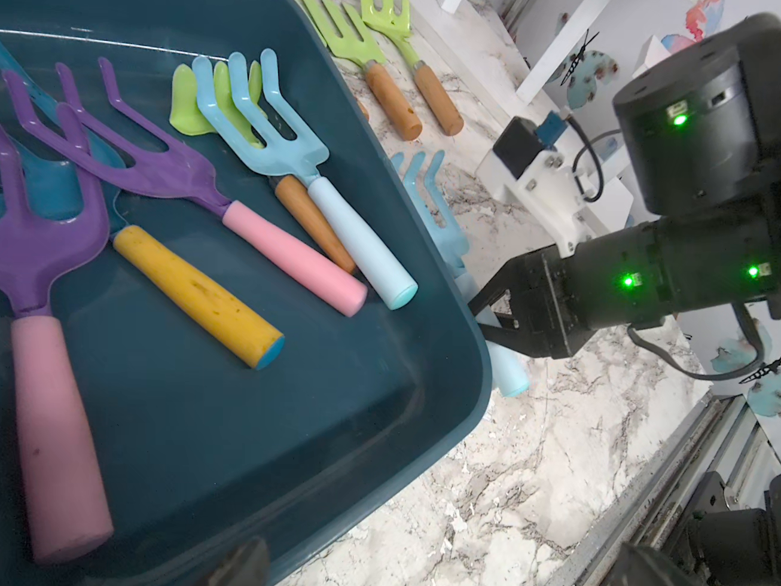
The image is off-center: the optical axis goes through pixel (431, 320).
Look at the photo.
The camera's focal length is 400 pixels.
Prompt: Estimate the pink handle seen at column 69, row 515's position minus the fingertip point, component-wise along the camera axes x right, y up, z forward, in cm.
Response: (-15.2, -2.0, 6.9)

